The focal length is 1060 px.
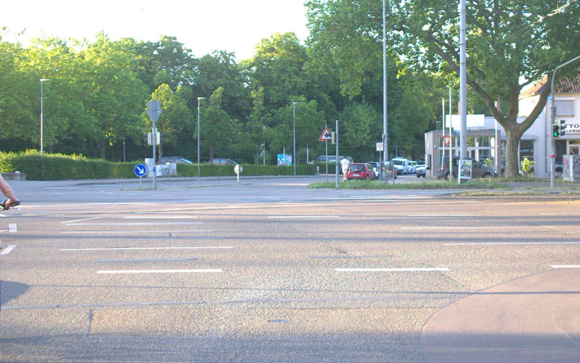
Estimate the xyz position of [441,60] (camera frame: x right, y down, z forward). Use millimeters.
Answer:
(9263, -7361, 64918)

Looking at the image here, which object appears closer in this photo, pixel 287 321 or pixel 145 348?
pixel 145 348

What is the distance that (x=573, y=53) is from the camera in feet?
167

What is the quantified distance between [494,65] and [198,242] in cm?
3614

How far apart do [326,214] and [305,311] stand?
40.8 ft

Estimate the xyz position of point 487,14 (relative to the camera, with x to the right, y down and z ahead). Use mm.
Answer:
(10567, -8843, 56789)

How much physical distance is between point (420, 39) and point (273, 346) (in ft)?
153

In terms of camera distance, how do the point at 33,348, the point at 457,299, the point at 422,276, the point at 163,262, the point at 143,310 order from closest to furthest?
1. the point at 33,348
2. the point at 143,310
3. the point at 457,299
4. the point at 422,276
5. the point at 163,262

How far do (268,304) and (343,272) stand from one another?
2.92 metres

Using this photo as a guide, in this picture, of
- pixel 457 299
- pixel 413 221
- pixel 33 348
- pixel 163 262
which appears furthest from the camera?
pixel 413 221

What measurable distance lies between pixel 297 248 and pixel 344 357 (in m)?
8.39

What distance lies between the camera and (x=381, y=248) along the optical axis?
16.5m

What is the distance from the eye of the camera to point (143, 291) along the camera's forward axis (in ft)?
38.5

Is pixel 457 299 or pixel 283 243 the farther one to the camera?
pixel 283 243

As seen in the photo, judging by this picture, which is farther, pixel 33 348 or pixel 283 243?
pixel 283 243

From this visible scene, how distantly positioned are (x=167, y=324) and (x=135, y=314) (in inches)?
25.3

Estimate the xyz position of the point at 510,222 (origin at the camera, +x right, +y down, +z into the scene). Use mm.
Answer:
(4408, 813, 21288)

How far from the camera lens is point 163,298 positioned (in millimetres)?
11166

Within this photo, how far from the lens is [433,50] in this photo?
6372cm

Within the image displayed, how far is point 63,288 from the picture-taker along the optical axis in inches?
476

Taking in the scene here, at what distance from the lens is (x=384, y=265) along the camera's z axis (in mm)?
14416

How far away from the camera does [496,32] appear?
203 ft

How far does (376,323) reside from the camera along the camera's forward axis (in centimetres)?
974
